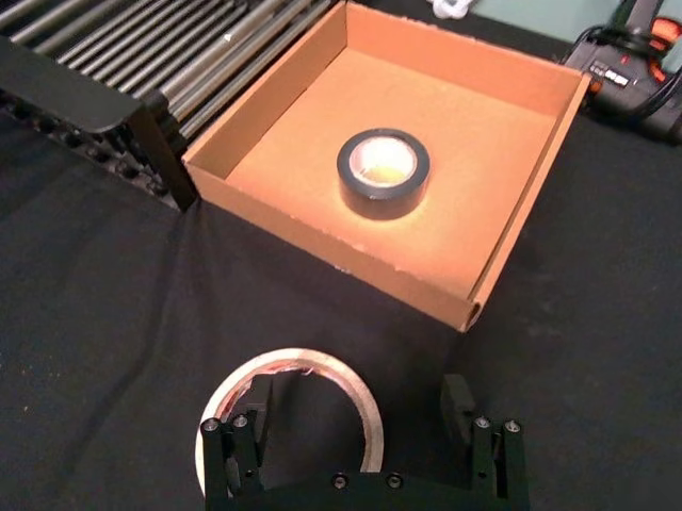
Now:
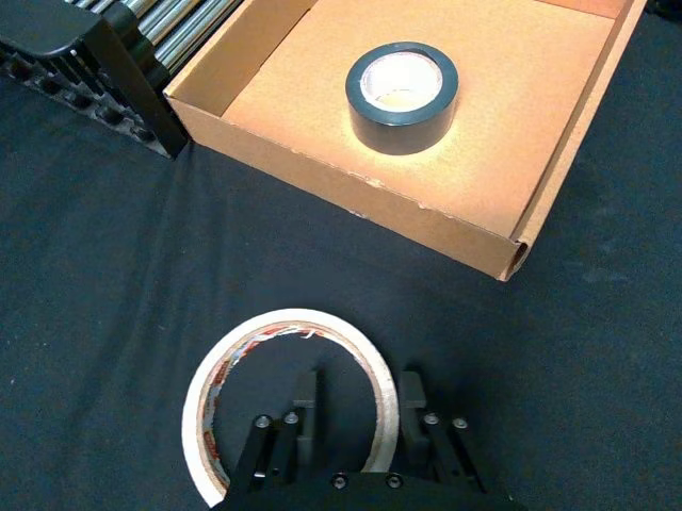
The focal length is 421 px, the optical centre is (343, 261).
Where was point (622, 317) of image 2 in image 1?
[557, 365]
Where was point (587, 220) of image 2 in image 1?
[531, 283]
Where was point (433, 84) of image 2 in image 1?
[409, 165]
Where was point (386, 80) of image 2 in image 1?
[370, 157]
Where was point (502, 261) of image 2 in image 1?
[461, 316]
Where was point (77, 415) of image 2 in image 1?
[88, 440]
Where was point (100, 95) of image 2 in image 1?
[122, 153]
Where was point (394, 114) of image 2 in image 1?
[377, 189]
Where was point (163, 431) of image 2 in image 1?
[168, 455]
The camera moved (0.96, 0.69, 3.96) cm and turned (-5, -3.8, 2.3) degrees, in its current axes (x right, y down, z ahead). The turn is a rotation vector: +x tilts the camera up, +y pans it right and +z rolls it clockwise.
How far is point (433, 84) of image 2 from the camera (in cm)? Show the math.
Match in image 1: (409, 165)
Lens distortion: small
With the camera's turn undone = (409, 165) rotated by (5, 3.8, -2.3) degrees = (435, 121)
Shift in y = 121 - 84 = 37 px
Pixels from centre = 121 - 261 = -140 px
Depth = (focal length · move down - pixels from centre · move ahead) / shift = (421 · 0.69 - (-140) · 3.96) / 37 = (290.49 - (-554.4)) / 37 = 844.89 / 37 = 22.8 cm
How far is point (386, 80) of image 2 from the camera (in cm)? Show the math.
Match in image 1: (370, 157)
Lens distortion: small
With the camera's turn undone = (370, 157) rotated by (5, 3.8, -2.3) degrees = (394, 115)
Shift in y = 115 - 80 = 35 px
Pixels from centre = 115 - 261 = -146 px
Depth = (focal length · move down - pixels from centre · move ahead) / shift = (421 · 0.69 - (-146) · 3.96) / 35 = (290.49 - (-578.16)) / 35 = 868.65 / 35 = 24.8 cm
